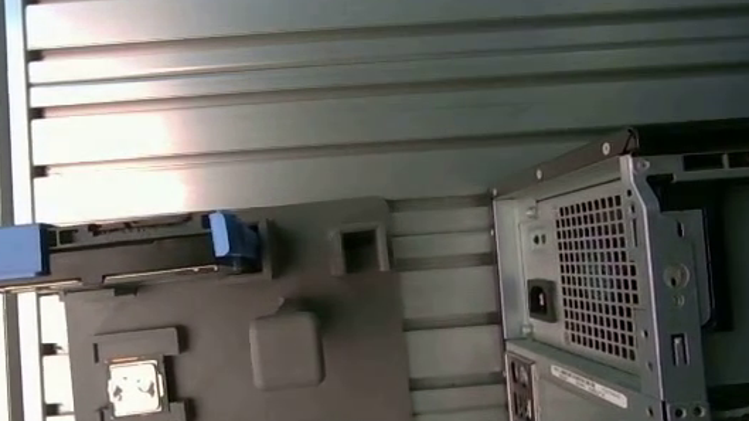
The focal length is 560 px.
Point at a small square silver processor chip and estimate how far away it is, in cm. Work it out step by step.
Location: (135, 382)
Endpoints: (108, 389), (163, 389)
Size in pixels = 163 - 108 = 55 px
True size ~ 3.5 cm
Distance from the camera = focal length * true size / size in pixels = 560 * 3.5 / 55 = 35.6 cm
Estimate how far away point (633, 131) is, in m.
0.205
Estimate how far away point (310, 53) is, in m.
0.382
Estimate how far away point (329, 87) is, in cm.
38.1
